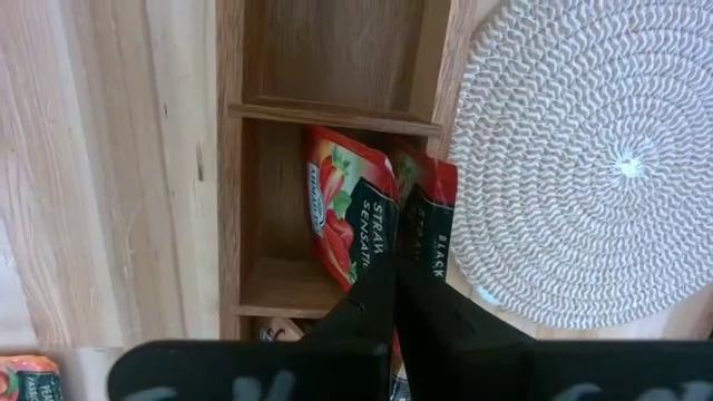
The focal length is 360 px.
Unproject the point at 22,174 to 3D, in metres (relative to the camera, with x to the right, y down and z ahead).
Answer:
(-0.154, -0.013, 0.164)

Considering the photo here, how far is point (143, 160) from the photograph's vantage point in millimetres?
167

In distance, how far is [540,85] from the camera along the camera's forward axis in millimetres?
162

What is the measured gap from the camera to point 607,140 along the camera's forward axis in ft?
0.567

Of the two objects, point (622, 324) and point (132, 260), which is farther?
point (622, 324)

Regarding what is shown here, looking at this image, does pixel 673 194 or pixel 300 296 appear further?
pixel 673 194

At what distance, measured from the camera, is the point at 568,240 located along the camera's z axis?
189 millimetres

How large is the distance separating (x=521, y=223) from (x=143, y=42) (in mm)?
193

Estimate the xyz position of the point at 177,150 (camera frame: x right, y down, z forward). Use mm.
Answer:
(-83, -24, 166)

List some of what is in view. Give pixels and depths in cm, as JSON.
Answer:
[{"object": "red sachet", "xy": [339, 217], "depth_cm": 12.7}]

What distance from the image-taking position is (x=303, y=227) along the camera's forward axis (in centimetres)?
17.5

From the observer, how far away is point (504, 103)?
0.163 metres

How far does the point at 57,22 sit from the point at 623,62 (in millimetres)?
242

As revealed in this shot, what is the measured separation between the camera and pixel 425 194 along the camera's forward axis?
0.104 meters

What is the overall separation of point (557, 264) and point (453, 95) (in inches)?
4.95

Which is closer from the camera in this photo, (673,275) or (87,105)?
(87,105)

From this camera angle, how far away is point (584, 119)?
0.553ft

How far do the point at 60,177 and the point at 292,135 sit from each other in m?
0.111
